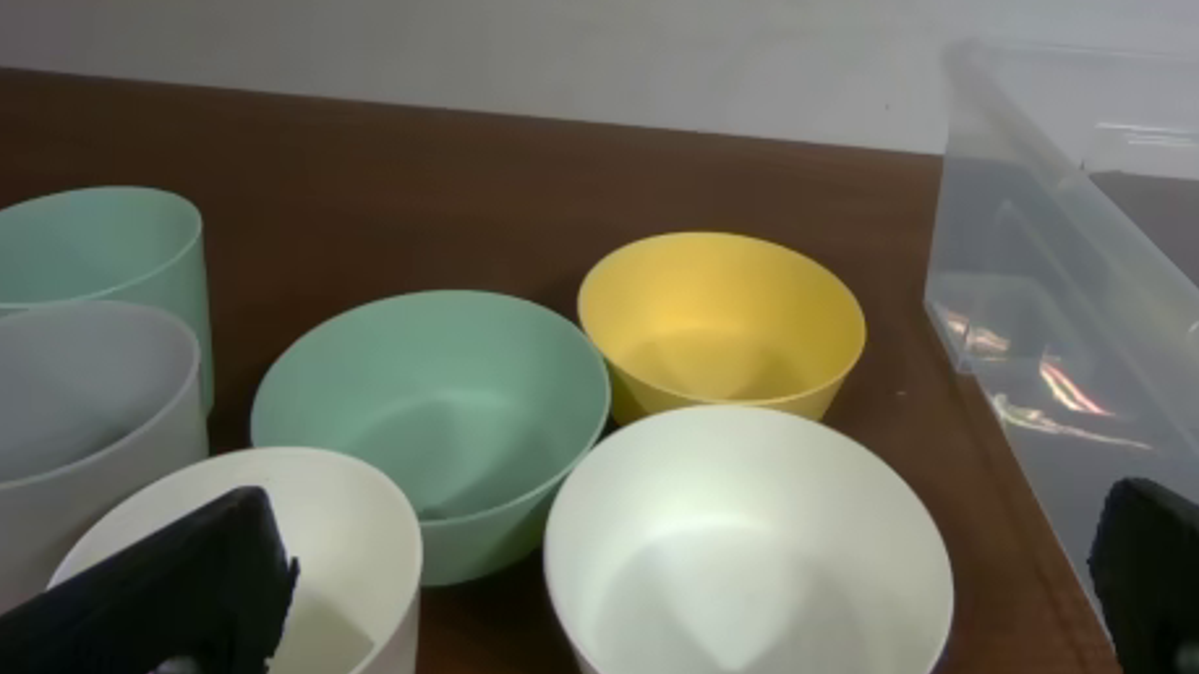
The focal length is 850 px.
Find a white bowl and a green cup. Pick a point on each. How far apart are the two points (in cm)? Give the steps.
White bowl: pixel (753, 570), depth ≈ 28.9 cm
Green cup: pixel (84, 244), depth ≈ 30.9 cm
Offset across the image ≈ 26.8 cm
Depth offset = 30.9 − 28.9 = 2.0 cm
Distance = √(offset across the image² + depth offset²) = √(26.8² + 2.0²) = 26.9 cm
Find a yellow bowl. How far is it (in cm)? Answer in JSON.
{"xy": [724, 322], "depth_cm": 40.9}
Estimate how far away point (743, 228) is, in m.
0.508
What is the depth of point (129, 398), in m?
0.268
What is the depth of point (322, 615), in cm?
22.2
